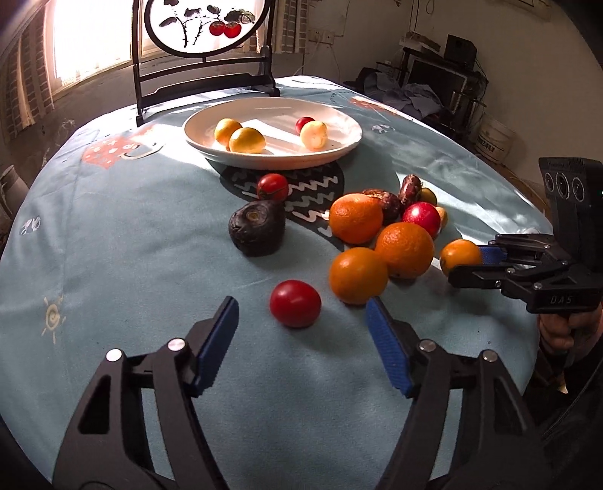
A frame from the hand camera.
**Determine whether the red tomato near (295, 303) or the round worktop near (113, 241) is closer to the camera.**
The red tomato

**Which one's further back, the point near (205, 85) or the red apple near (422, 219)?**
The point near (205, 85)

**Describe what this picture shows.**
Oranges, small red fruits and other round items sit on a covered table with a white plate, while a black gripper at the right holds a small orange one.

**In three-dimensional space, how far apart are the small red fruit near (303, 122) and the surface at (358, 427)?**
34.0 centimeters

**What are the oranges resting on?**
A table with a blue cloth

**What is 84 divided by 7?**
12

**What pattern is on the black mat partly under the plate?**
White zigzag lines

